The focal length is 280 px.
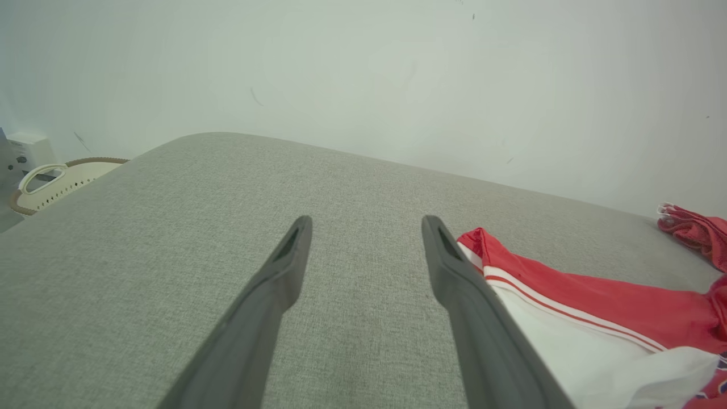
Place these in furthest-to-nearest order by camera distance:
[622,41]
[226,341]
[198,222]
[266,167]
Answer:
[622,41]
[266,167]
[198,222]
[226,341]

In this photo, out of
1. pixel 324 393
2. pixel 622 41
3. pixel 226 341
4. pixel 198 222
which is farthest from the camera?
pixel 622 41

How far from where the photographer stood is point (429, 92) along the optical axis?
0.53 meters

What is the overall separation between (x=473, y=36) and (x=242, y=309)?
0.57 meters

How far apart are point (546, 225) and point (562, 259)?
0.07 m

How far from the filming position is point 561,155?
574 mm

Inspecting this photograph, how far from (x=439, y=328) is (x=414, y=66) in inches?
18.43

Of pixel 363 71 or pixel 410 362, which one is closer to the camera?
pixel 410 362

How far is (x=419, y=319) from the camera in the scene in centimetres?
19.3

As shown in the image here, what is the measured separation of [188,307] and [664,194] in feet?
3.00

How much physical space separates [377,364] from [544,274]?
169mm

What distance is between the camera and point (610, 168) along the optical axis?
1.900ft

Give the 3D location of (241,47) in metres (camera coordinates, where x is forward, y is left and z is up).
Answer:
(0.517, 0.224, 0.284)

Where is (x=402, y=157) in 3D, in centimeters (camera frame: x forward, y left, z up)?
(59.4, -9.0, 8.6)

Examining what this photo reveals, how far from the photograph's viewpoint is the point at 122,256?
7.96 inches

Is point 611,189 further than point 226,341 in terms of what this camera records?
Yes

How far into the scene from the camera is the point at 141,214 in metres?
0.24

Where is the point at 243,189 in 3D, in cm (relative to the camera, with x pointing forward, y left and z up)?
(29.1, 12.2, 0.8)

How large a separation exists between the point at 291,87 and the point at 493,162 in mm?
448

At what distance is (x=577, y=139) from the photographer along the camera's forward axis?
1.825 ft

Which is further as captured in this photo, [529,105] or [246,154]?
[529,105]

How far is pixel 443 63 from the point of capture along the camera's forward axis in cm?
50.9

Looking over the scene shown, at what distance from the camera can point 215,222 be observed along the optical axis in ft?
0.79
